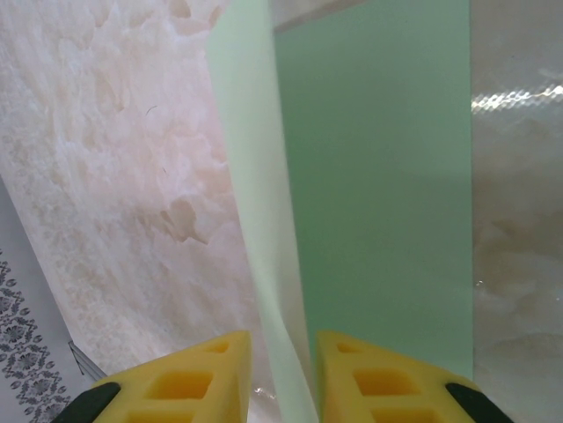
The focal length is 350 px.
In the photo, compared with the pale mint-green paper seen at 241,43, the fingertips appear lower.
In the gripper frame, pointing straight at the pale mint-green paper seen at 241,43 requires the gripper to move up.
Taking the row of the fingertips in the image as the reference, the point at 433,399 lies below it.
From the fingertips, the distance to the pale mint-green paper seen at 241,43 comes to 10.5 centimeters.
